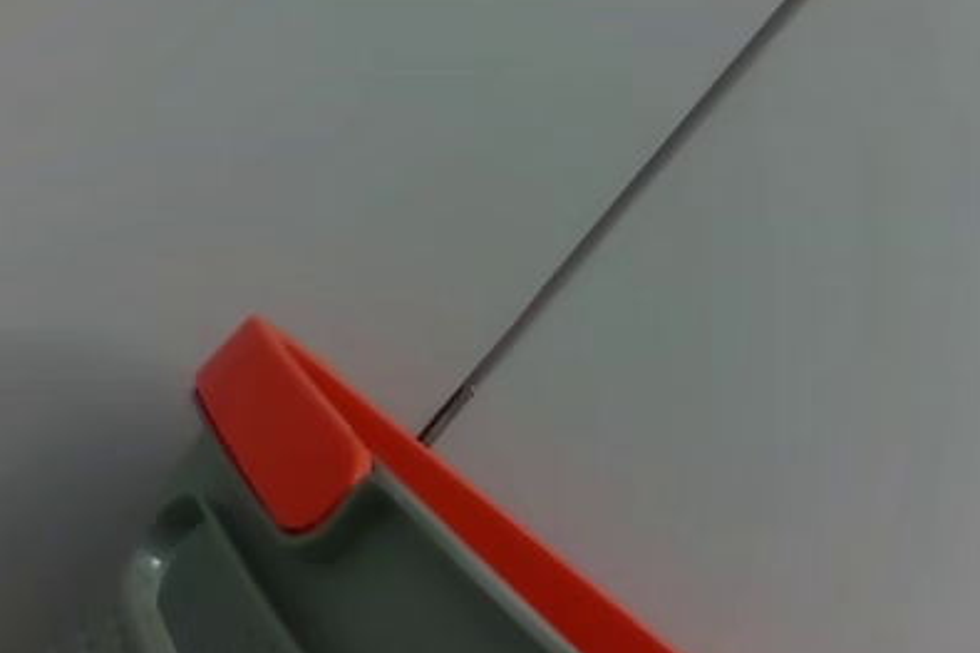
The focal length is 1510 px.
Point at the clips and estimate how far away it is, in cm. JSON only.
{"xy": [279, 423], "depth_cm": 32.9}
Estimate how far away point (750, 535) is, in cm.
54.2
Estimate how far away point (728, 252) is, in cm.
50.9
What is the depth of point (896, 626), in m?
0.577
